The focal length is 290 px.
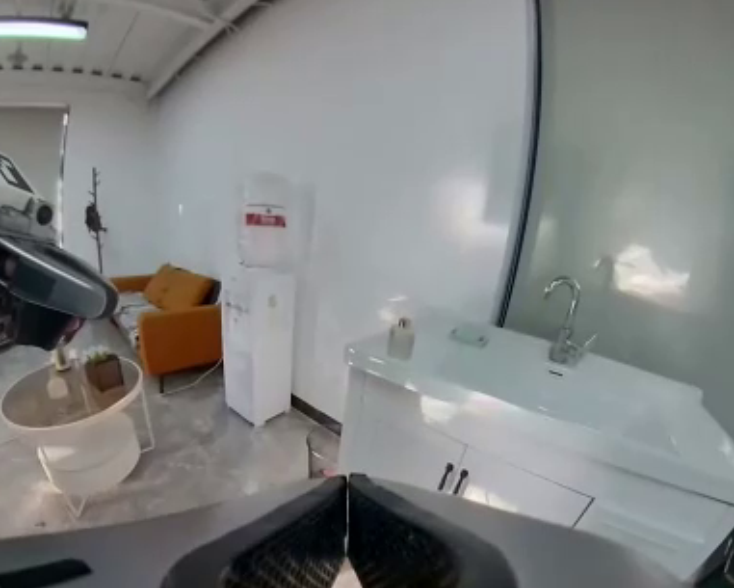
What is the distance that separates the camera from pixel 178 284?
214.4 centimetres

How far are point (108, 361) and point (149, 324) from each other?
658mm

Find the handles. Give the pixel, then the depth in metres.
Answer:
(463, 477), 0.568 metres

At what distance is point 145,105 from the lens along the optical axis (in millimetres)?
2713

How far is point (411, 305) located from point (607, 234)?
2.494ft

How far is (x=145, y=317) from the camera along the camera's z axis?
4.639ft

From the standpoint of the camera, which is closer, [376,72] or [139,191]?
[376,72]

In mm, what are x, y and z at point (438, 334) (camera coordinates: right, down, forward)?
(238, 132, 949)

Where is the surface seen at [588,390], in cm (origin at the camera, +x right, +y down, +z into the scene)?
(60.0, 24.2, 65.3)

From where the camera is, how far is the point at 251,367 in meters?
1.372

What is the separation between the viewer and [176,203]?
2.486 metres

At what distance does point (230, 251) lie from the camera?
141.4 cm

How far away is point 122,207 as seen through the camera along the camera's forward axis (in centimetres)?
276.1

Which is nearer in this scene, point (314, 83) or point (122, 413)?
point (122, 413)

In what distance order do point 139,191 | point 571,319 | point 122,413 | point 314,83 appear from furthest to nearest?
1. point 139,191
2. point 314,83
3. point 122,413
4. point 571,319

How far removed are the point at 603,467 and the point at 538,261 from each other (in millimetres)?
752

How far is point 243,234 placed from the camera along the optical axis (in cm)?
131.9

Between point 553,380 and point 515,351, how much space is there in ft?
0.605
